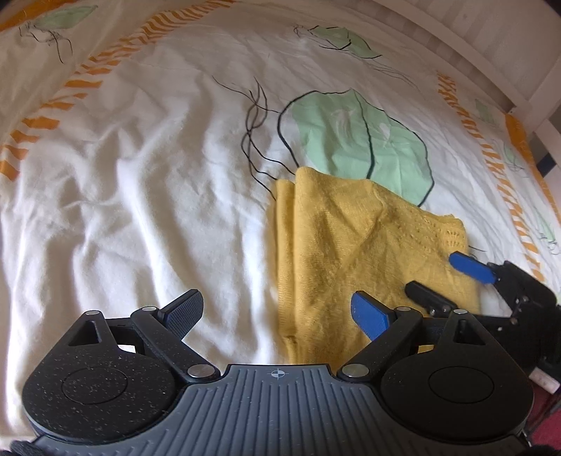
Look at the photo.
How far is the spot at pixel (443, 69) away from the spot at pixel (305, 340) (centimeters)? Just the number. 113.4
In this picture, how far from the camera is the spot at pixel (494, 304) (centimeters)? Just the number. 23.6
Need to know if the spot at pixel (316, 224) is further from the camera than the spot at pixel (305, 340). yes
